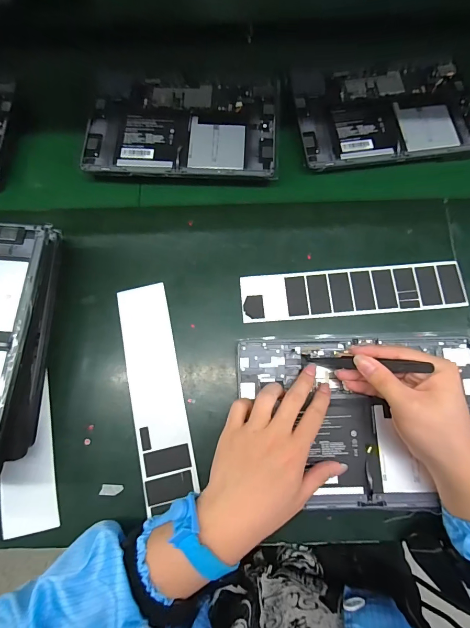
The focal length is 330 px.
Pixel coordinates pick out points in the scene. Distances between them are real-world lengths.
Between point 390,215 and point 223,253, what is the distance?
0.725 feet

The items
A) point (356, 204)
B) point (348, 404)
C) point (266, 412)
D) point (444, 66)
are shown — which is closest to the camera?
point (266, 412)

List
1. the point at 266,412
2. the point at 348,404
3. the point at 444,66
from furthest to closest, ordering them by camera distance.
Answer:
the point at 444,66, the point at 348,404, the point at 266,412

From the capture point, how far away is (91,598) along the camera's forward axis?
0.26 m

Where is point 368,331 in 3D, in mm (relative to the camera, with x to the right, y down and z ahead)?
(153, 20, 375)

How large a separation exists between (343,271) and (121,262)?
0.901ft

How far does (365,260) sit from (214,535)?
33.2 centimetres

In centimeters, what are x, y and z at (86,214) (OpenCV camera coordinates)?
(-19.6, -13.1, 43.1)

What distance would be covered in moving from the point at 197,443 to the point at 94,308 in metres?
0.20

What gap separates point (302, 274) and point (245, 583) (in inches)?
13.40

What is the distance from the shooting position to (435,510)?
0.31 m

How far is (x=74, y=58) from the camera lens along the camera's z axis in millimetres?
485

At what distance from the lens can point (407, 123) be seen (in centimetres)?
45.4

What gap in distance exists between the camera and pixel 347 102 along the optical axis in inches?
18.26

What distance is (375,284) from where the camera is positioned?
0.40 m

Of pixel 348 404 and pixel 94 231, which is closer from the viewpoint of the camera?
pixel 348 404

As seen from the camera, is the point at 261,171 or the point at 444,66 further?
the point at 444,66

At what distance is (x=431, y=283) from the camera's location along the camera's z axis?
0.40 m

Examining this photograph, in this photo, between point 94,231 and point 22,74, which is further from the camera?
point 22,74

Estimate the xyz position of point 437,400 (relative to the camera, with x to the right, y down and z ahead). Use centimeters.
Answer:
(17.1, 7.3, 27.6)

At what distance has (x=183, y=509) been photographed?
0.870 feet

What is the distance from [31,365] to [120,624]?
245mm

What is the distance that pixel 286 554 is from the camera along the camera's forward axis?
0.43 meters
